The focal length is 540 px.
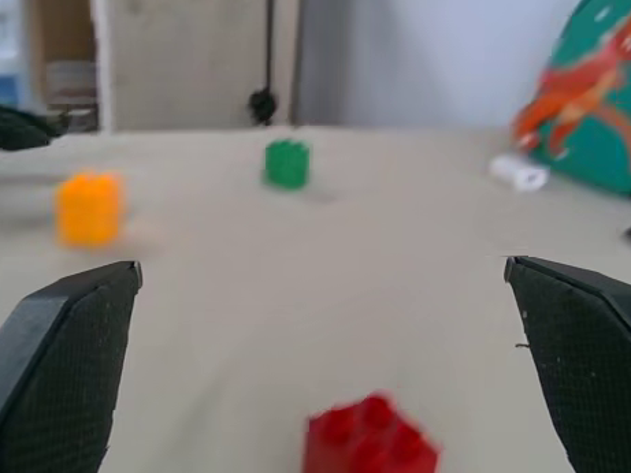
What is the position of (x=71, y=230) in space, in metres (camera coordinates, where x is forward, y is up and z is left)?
(0.352, 0.004, 0.160)

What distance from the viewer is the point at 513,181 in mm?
610

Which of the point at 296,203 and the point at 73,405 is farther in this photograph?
the point at 296,203

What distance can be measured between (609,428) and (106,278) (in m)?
0.078

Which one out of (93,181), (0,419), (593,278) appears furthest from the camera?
(93,181)

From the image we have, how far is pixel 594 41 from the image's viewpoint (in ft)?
2.250

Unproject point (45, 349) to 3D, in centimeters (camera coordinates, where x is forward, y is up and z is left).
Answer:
(6.5, -1.4, 3.3)

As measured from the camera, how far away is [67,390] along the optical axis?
0.069 metres

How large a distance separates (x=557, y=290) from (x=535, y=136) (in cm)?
67.5

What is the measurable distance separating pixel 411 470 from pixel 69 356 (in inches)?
5.20

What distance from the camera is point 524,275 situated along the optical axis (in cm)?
9.8

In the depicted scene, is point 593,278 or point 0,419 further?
point 593,278

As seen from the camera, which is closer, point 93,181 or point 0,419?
point 0,419

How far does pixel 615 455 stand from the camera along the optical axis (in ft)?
0.236

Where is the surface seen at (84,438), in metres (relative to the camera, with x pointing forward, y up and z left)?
(0.073, -0.028, 0.032)

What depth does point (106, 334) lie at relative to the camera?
0.084 meters

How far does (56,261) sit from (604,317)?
1.099ft

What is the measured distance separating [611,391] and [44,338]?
74mm

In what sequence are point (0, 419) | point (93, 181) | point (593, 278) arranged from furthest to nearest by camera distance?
1. point (93, 181)
2. point (593, 278)
3. point (0, 419)

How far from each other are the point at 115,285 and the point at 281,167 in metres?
0.424

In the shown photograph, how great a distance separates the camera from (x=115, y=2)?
102.2 cm

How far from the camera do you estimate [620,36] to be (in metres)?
0.657

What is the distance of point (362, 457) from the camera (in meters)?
0.167
